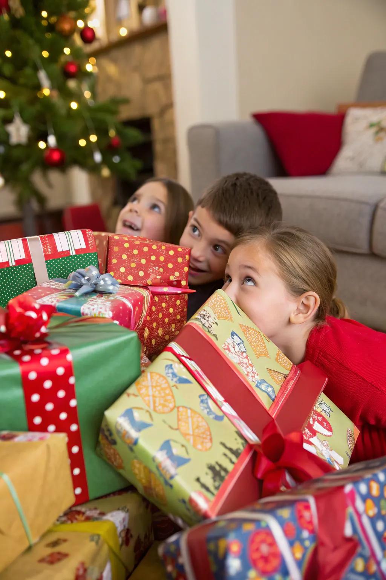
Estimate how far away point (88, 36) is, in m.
2.535
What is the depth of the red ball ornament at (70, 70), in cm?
255.5
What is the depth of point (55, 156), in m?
2.475
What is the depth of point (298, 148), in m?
2.150
